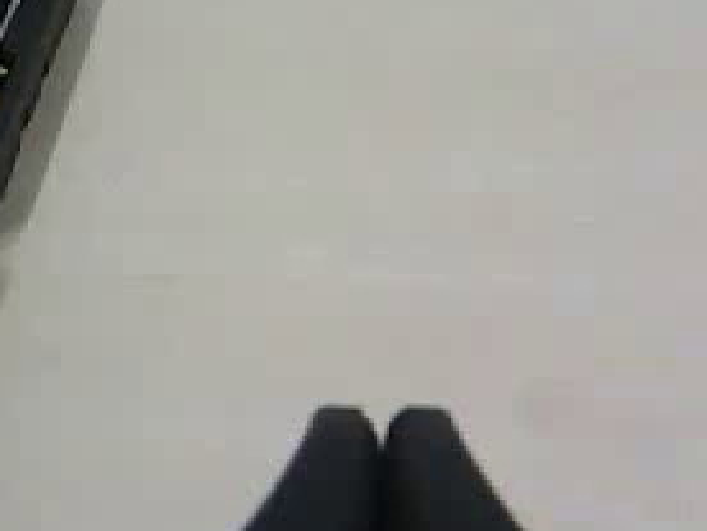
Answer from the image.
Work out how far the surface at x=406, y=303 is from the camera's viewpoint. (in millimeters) Roughly 418 millimeters from the viewpoint.
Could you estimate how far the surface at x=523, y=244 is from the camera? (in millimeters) The surface at x=523, y=244 sits about 445 millimeters away.
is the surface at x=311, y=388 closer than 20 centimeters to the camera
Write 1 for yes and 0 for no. 0
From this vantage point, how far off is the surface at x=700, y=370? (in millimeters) Its depth is about 396 millimeters.
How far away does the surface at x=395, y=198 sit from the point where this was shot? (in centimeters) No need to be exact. Looks like 47 centimeters.
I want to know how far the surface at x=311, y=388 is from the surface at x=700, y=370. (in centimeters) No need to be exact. Close to 12 centimeters.
